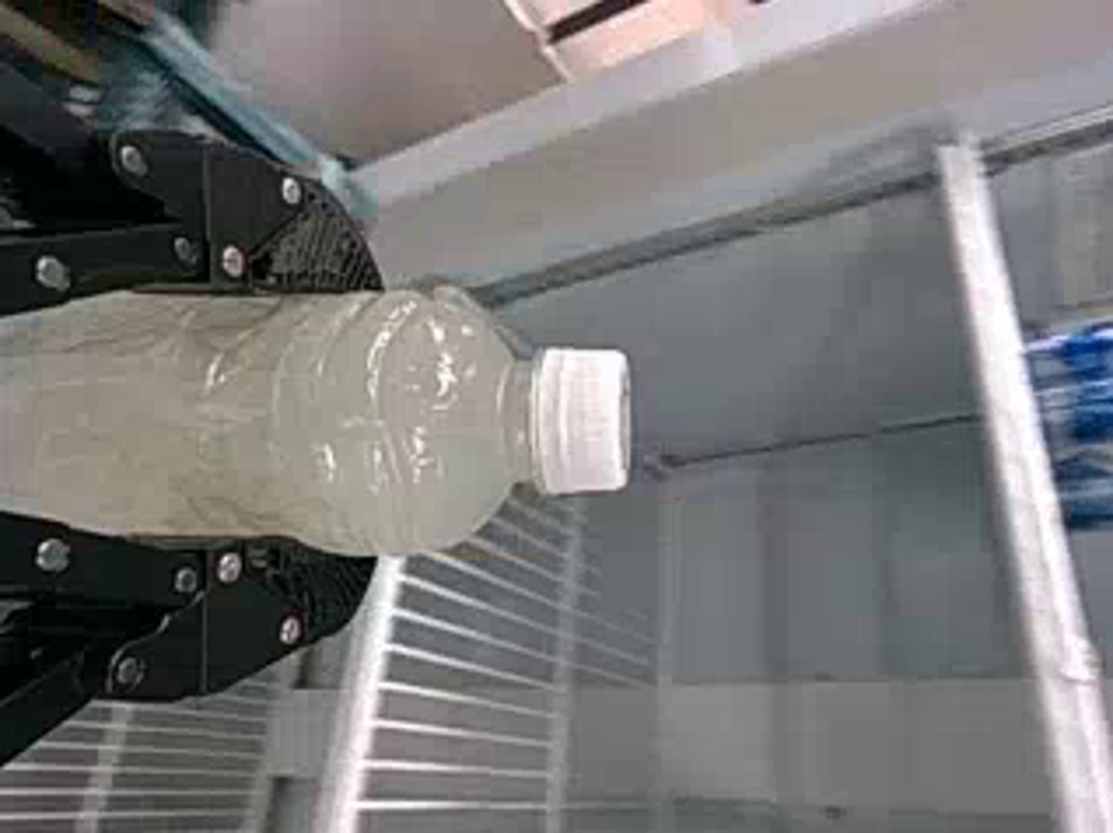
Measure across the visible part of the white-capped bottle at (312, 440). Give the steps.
True size ≈ 4.9 cm
Edge pixels: (308, 296), (315, 548)
Apparent size = sqrt((315 - 308)^2 + (548 - 296)^2) = 252 px
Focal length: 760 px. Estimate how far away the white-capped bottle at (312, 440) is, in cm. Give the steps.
Depth = focal length * true size / apparent size = 760 * 4.9 / 252 = 14.8 cm
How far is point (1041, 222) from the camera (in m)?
0.390
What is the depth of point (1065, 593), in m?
0.231
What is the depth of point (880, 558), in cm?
61.0
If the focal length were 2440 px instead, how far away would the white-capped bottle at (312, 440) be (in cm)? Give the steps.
Depth = focal length * true size / apparent size = 2440 * 4.9 / 252 = 47.4 cm
